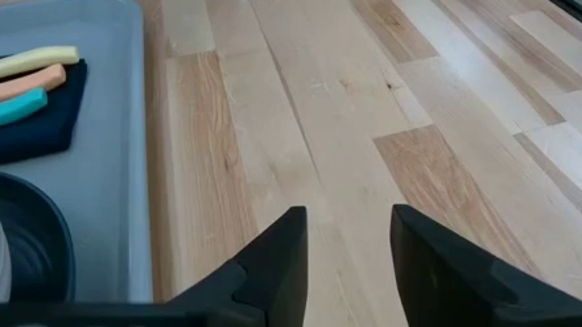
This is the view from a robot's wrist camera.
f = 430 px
Question: What distance separates pixel 139,244 from pixel 338,296 (cm)? A rough figure will do. Tell me briefly.
Answer: Approximately 10 cm.

Question: How far is pixel 21,214 from me, looking through this camera (cm)? A rough figure will do. Tell me briefly.
Answer: Close to 23 cm.

Question: What's the z-distance of pixel 251,170 from the camera (cm)? A rough figure will do. Tell me briefly.
Answer: That's 28 cm.

